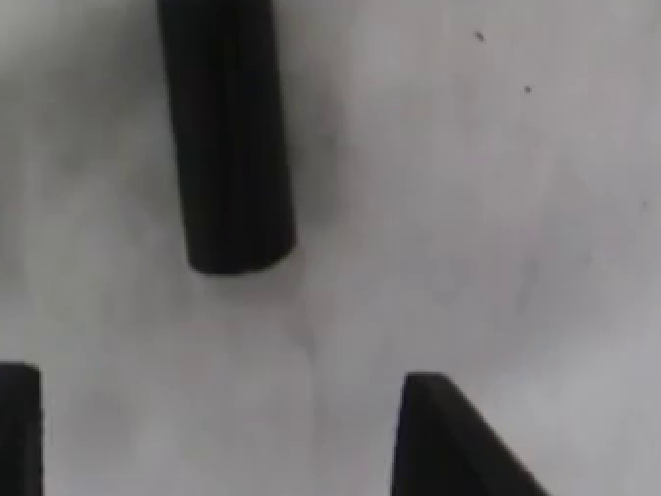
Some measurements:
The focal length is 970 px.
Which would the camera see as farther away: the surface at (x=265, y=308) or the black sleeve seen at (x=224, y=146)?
surface at (x=265, y=308)
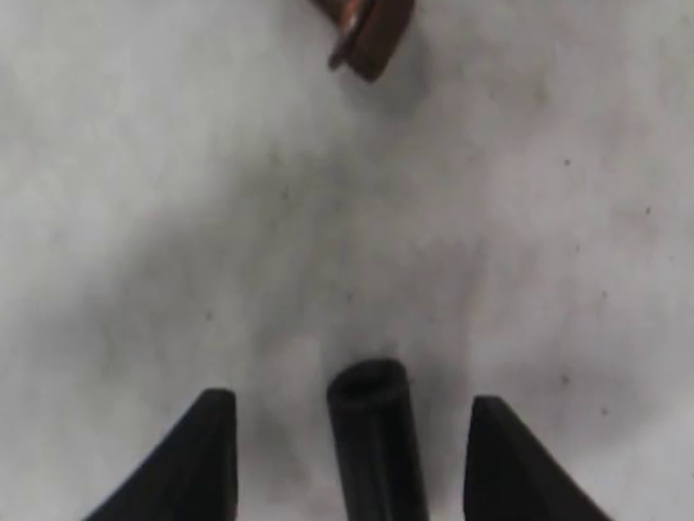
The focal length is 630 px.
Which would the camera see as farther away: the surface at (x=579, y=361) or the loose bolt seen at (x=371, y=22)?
surface at (x=579, y=361)
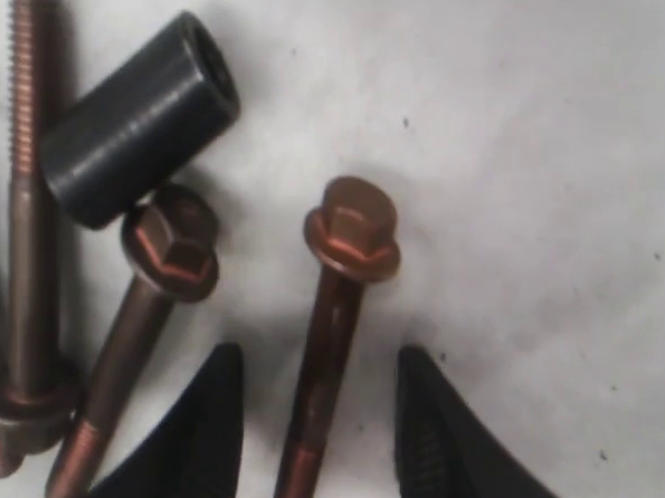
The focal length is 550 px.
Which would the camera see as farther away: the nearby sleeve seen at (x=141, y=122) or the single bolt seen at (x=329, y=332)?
single bolt
